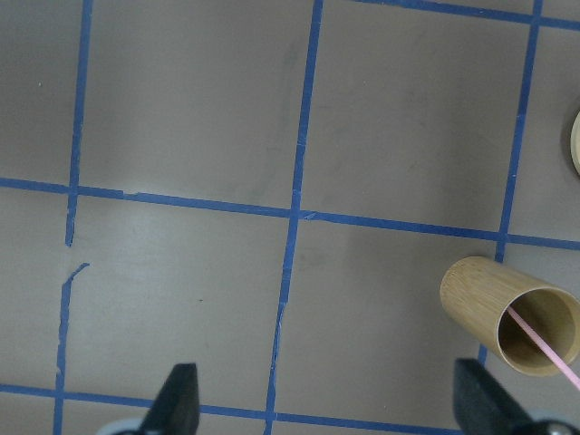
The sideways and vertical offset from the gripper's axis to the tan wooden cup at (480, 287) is 168 mm to the right and 36 mm down.
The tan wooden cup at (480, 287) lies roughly 296 mm from the fingertips.
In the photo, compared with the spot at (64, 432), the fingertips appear higher.
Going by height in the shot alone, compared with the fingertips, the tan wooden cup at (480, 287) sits higher.
